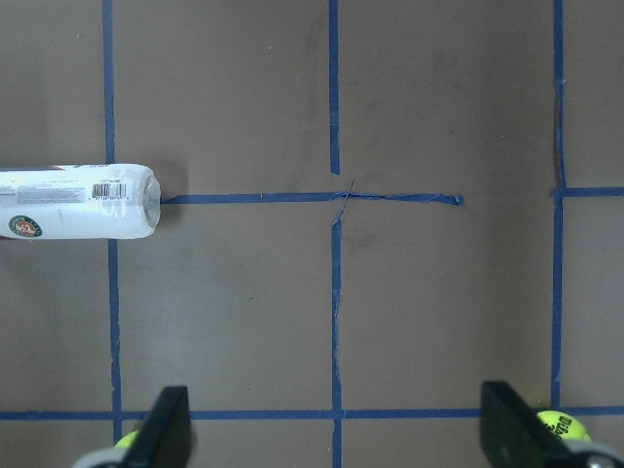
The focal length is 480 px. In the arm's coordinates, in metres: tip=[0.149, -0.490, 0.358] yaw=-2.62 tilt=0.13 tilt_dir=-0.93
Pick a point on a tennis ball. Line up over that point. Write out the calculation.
Tennis ball: at (560, 424)
Spot straight below the gripper: (315, 283)
Error right in the picture ≈ 0.247 m
Error up in the picture ≈ -0.146 m
Picture right, in the arm's axes = (cos(yaw), sin(yaw)) = (cos(-2.62), sin(-2.62)) = (-0.867, -0.498)
Picture up, in the arm's axes = (-sin(yaw), cos(yaw)) = (0.498, -0.867)
Move = error right · picture right + error up · picture up = 0.247 · (-0.867, -0.498) + (-0.146) · (0.498, -0.867) = (-0.287, 0.004) m
Goal = tip + move = (0.149, -0.490) + (-0.287, 0.004) = (-0.138, -0.486) m
Length of the move = √((-0.287)² + 0.004²) = 0.287 m
Lined up before the move (within 0.02 m)? 0.287 ≥ 0.02, so no
